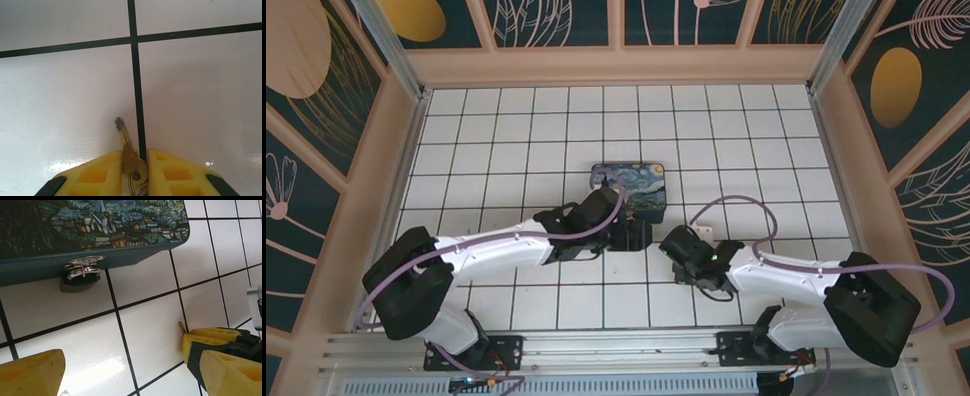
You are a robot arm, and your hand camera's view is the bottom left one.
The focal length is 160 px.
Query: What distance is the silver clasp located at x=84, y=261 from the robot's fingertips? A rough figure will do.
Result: approximately 7 cm
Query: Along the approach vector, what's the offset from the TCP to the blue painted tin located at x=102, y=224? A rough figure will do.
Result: approximately 3 cm
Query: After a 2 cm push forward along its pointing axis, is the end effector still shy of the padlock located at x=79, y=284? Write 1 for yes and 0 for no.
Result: 1
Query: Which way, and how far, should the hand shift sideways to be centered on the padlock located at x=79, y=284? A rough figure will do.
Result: left 4 cm
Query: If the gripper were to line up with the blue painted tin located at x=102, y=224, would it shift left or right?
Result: left
